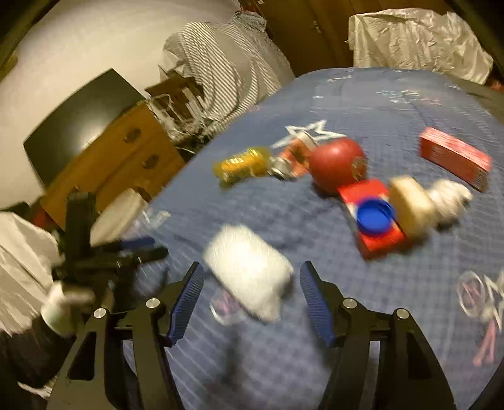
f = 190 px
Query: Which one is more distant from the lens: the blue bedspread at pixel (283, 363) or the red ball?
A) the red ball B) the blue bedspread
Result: A
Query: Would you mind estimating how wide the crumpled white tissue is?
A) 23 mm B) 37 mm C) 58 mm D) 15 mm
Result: C
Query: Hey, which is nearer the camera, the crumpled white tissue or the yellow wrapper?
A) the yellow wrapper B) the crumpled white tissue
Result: B
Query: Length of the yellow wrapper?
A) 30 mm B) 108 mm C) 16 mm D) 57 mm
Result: B
